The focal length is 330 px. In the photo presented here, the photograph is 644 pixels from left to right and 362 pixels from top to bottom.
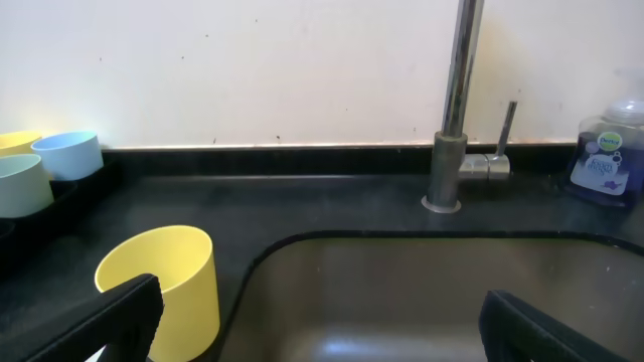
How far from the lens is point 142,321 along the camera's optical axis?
86mm

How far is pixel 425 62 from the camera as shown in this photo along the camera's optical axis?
438mm

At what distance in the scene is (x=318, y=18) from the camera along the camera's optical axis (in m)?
0.423

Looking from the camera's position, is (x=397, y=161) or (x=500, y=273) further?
(x=397, y=161)

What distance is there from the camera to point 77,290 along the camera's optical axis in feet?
1.036

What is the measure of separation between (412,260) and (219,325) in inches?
8.16

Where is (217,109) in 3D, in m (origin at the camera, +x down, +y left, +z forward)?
(-0.110, 0.150, 0.483)

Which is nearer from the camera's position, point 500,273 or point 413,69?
point 500,273

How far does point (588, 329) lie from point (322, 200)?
0.307 metres

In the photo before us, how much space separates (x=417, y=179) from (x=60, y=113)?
1.809ft

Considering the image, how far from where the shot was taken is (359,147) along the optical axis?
0.482 meters

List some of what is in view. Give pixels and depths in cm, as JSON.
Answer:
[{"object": "faucet", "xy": [458, 131], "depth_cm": 37.3}]

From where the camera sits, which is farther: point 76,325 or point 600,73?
point 600,73

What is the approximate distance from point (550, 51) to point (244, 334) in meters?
0.498

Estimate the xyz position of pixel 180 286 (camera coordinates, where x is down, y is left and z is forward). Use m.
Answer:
(0.066, 0.090, 0.211)

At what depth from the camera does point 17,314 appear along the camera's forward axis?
0.293 meters

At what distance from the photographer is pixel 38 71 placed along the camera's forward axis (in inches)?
18.75

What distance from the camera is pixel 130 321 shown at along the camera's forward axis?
3.19 inches
